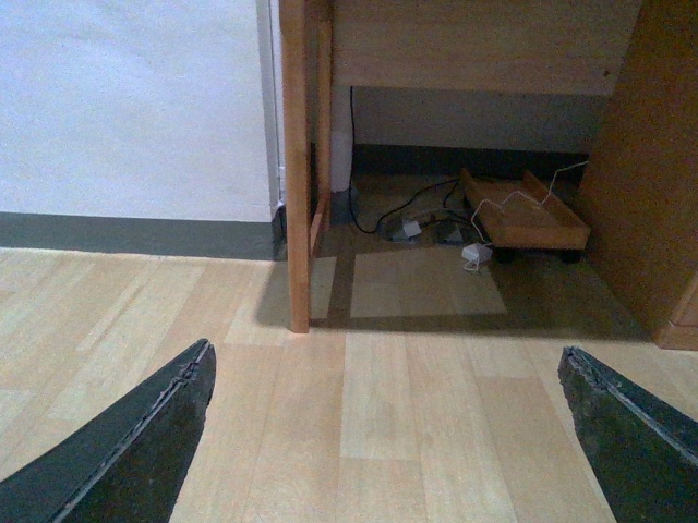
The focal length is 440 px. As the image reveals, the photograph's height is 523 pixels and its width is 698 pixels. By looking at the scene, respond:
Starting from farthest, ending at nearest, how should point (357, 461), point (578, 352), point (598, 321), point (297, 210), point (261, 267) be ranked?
1. point (261, 267)
2. point (598, 321)
3. point (297, 210)
4. point (357, 461)
5. point (578, 352)

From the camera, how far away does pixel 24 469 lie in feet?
0.206

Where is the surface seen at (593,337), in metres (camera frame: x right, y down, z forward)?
(0.504, 0.143, 0.887)

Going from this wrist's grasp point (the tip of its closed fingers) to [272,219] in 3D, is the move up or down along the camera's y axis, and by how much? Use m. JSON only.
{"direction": "up", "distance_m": 0.148}

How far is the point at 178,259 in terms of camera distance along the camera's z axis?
1.114 metres

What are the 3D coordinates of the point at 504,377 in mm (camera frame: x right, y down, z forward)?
(282, 199, 786)

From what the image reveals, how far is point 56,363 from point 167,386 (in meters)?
0.882

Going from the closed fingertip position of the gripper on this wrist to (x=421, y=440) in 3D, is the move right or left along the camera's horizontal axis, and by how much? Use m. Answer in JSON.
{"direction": "right", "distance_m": 0.103}

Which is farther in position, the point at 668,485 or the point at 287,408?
the point at 287,408

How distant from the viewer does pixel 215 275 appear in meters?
1.055

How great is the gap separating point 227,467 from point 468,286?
2.180ft

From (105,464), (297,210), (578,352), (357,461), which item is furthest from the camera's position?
(297,210)

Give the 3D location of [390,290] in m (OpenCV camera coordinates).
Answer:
(0.098, 0.053, 1.009)

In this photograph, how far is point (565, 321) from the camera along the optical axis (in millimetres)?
927

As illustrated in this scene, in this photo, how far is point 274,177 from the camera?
1117 millimetres

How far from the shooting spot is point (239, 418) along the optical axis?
69.4cm

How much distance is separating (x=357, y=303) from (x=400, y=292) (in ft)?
0.365

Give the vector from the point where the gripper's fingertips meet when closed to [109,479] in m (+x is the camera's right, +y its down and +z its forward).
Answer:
(-0.044, 0.010, -0.038)

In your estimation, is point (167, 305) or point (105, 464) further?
point (167, 305)

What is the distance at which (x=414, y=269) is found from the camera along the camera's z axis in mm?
1089

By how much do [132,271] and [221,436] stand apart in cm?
57.1

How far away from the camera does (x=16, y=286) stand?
99.5 centimetres

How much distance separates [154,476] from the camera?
75 mm

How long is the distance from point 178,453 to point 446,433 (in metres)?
0.661

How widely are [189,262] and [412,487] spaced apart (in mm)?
773

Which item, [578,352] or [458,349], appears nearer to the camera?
[578,352]

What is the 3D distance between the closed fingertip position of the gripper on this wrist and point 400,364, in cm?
73.1
